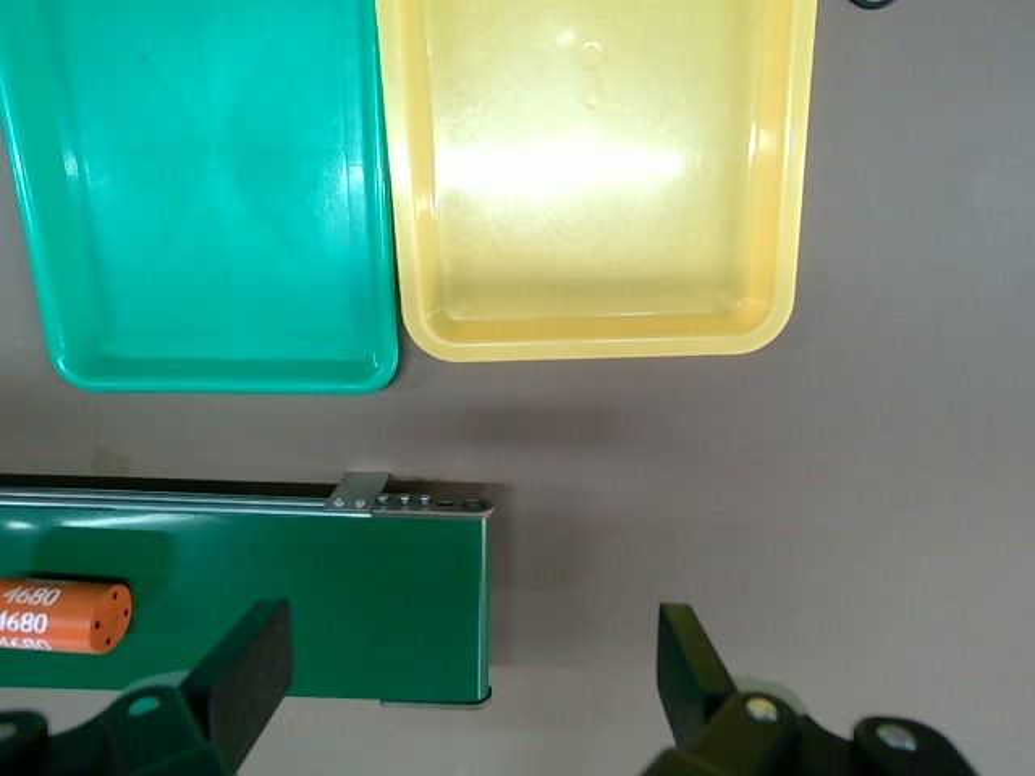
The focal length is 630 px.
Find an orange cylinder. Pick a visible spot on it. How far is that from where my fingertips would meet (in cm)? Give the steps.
Where the fingertips would meet: at (480, 618), depth: about 16.4 cm
Orange cylinder: at (49, 615), depth: about 41.7 cm
Ahead = object depth - fingertip depth = 41.7 - 16.4 = 25.3 cm
Right of the fingertips: about -30.7 cm
Down from the fingertips: about 9.1 cm
Straight-line distance = sqrt(ahead^2 + right^2 + down^2) = sqrt(25.3^2 + (-30.7)^2 + 9.1^2) = 40.8 cm
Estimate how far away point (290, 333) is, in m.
0.461
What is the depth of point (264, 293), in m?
0.453
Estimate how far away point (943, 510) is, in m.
0.484
